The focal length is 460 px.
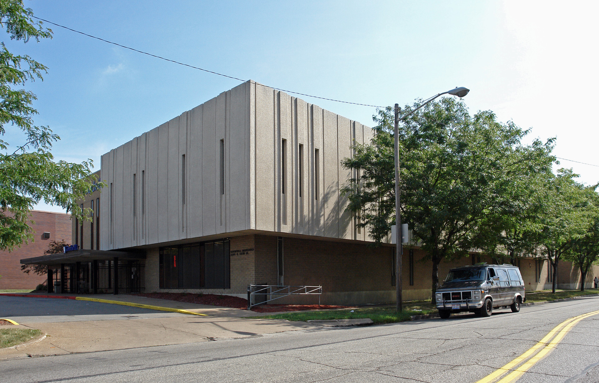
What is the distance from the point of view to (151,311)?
795 inches

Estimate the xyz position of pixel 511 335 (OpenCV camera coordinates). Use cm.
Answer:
(506, 344, 1094)

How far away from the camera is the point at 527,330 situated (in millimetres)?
11962

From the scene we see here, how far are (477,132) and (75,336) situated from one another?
18.2m

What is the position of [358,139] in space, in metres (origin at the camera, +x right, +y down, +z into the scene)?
(3.58, -3.13, 27.61)

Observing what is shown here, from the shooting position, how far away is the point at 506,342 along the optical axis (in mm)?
9879

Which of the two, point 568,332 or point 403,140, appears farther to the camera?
point 403,140

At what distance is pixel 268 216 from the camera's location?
21.3 m

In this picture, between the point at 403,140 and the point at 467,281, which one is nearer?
the point at 467,281

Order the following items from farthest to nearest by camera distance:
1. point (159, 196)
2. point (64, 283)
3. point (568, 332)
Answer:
point (64, 283)
point (159, 196)
point (568, 332)

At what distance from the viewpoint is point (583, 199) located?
34284 mm

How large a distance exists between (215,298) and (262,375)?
17160 mm

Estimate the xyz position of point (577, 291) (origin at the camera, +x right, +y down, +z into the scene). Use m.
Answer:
(27.59, 9.93, 45.25)

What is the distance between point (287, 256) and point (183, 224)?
19.5 ft

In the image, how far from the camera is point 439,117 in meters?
22.6

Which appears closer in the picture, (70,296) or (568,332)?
(568,332)

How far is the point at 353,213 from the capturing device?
26.3 m

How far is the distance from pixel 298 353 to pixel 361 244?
66.9ft

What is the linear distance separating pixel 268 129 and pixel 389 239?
10.7 metres

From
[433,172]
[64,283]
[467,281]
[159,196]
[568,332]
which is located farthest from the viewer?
[64,283]

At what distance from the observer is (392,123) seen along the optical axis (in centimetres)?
2352

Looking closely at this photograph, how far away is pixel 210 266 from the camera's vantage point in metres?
26.1

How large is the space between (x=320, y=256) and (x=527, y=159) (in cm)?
1201
